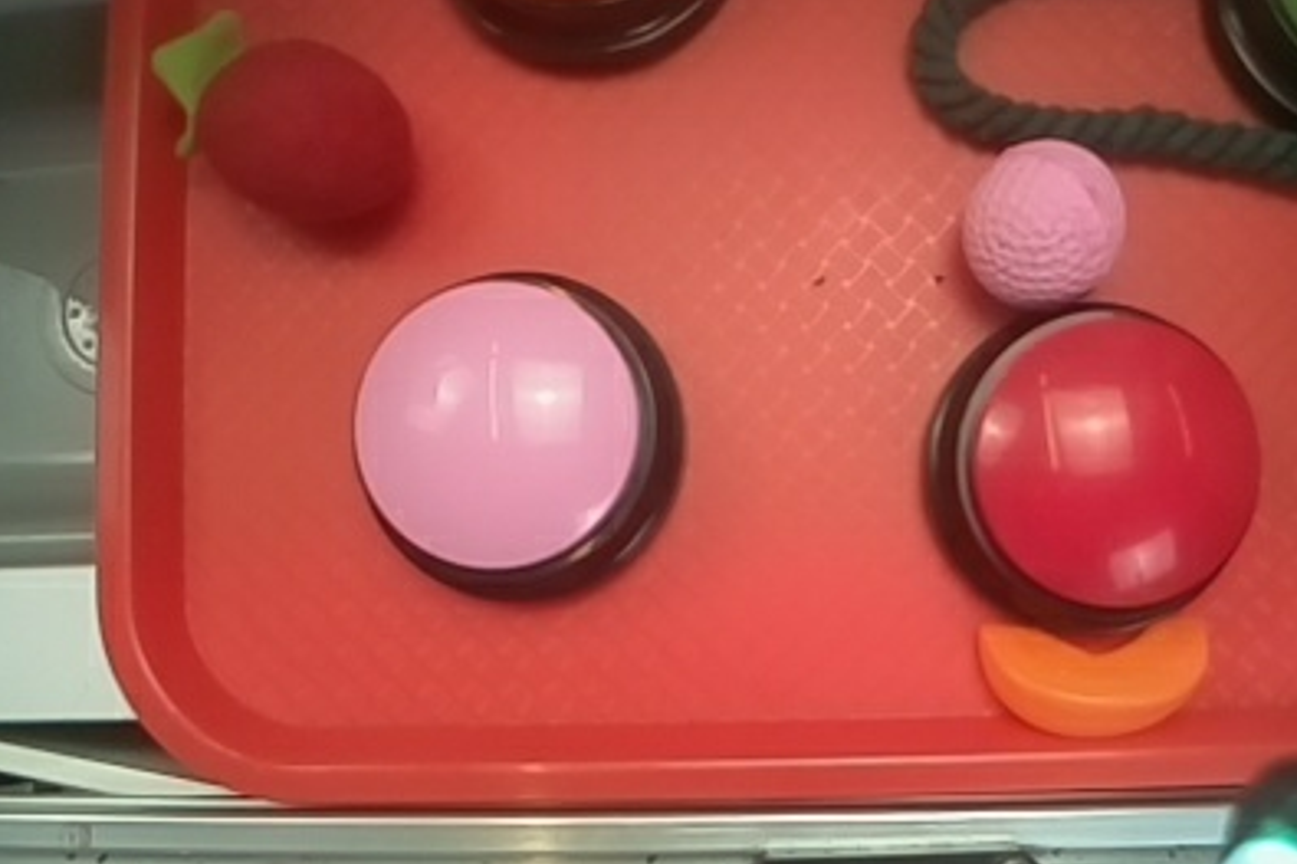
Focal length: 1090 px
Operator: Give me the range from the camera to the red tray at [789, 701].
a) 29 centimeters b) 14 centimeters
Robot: a)
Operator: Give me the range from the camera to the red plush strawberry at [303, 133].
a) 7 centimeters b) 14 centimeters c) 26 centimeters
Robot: c)
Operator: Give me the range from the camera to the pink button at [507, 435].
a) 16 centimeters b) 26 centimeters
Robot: b)
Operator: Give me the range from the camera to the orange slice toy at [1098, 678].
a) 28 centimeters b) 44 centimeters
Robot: a)
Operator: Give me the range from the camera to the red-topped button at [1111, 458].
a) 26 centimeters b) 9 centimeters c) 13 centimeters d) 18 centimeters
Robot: a)
